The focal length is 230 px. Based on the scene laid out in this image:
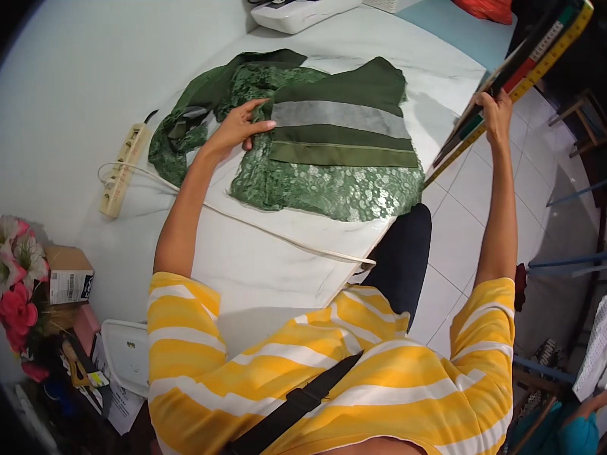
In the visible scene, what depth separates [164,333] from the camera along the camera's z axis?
0.769ft

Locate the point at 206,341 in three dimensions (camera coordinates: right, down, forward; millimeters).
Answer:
(-129, 147, 259)

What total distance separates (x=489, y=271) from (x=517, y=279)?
1114 millimetres

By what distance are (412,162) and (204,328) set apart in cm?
42.6

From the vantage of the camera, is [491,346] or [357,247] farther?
[357,247]

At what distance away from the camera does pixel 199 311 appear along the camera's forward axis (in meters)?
0.282

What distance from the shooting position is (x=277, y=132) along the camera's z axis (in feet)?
1.292

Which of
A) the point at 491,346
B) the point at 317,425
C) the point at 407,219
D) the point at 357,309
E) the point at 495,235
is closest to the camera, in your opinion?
the point at 317,425

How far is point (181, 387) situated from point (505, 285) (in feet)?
1.427

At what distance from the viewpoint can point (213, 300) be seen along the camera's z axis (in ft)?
1.155

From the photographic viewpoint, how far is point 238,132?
0.354 meters

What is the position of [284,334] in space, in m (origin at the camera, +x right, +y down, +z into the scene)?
(-0.025, 0.129, 0.262)

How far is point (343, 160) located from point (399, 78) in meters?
0.235

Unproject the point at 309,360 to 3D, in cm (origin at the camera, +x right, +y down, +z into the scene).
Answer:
(0.5, 14.8, 22.9)

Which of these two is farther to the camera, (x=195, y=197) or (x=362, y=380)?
(x=195, y=197)

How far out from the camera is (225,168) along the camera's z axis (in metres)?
0.406

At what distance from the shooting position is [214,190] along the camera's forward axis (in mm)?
400

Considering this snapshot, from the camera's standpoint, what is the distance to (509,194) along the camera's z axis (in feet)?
0.861

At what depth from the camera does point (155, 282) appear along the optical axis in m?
0.299

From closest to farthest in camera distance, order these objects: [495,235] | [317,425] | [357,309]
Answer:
[317,425] < [495,235] < [357,309]

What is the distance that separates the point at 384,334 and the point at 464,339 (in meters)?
0.155

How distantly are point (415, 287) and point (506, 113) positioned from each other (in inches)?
18.96

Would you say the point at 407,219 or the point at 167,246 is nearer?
the point at 167,246
